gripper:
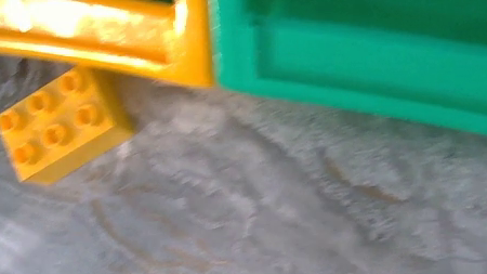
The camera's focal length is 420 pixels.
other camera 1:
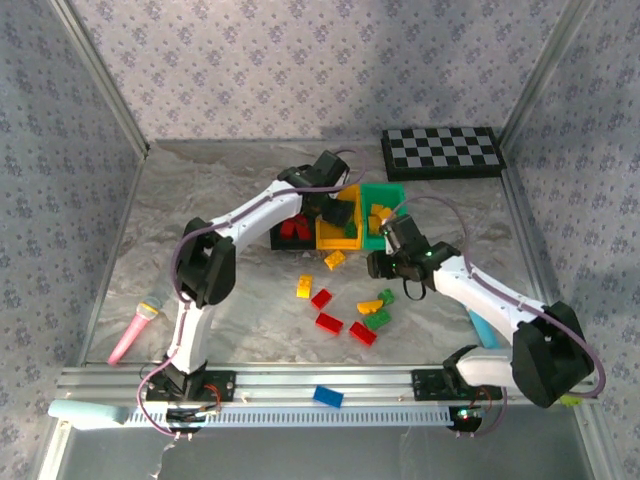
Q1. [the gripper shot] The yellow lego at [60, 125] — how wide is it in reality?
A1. ~3.6 cm

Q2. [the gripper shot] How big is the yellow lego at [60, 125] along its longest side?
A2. ~5.2 cm

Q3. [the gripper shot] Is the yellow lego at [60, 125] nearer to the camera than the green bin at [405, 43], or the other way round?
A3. The green bin

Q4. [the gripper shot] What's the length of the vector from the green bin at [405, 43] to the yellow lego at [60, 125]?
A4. ~13.6 cm

